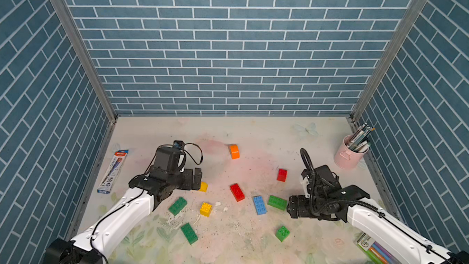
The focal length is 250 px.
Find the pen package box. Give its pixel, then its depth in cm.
(116, 162), 104.6 cm
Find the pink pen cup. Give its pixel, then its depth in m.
(345, 157), 1.001 m
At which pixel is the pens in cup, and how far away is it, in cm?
(359, 142), 98.2 cm
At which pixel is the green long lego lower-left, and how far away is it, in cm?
(187, 229), 87.2 cm
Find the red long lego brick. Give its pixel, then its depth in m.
(238, 194), 0.962 m
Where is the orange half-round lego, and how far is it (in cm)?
(233, 148), 110.2 cm
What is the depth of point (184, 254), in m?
0.839
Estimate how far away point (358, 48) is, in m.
0.996
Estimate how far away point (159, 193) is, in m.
0.606
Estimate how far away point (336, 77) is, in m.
1.115
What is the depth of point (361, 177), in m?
1.042
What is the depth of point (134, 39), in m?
0.972
